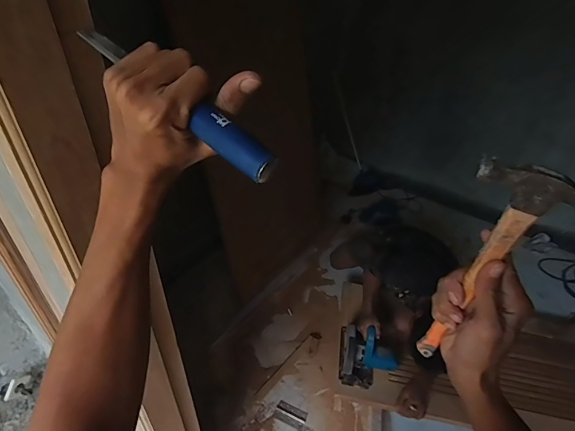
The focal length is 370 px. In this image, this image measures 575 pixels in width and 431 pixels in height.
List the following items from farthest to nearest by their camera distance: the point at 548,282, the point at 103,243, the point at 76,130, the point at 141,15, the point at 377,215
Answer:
the point at 377,215 > the point at 548,282 > the point at 141,15 > the point at 76,130 > the point at 103,243

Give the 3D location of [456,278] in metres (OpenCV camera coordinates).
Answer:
(0.174, 0.065, 0.388)

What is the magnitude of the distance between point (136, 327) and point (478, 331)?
31.2 centimetres

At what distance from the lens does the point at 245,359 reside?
62.53 inches

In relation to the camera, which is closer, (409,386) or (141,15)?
(141,15)

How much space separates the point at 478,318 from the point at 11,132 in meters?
0.454

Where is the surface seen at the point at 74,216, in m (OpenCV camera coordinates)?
(-0.225, 0.001, 0.379)

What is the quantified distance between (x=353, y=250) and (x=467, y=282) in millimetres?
1468

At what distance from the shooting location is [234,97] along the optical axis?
27.0 centimetres

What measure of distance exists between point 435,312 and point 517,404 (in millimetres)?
1318

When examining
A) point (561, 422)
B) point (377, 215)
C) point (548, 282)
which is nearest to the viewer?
point (561, 422)

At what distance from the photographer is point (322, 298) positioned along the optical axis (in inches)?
74.17

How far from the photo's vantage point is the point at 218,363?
153.5cm

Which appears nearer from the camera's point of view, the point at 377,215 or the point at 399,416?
the point at 399,416

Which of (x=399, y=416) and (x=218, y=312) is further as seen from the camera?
(x=218, y=312)

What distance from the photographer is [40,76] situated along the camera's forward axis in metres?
0.305

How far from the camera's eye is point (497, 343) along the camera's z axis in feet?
1.174

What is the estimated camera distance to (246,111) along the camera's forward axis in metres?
2.000

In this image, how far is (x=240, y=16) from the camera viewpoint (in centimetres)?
183.1

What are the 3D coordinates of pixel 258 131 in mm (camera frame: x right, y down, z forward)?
(-161, -465, 2045)

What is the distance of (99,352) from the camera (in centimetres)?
27.6

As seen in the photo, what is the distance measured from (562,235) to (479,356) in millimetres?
2082

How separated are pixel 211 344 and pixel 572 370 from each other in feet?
4.691
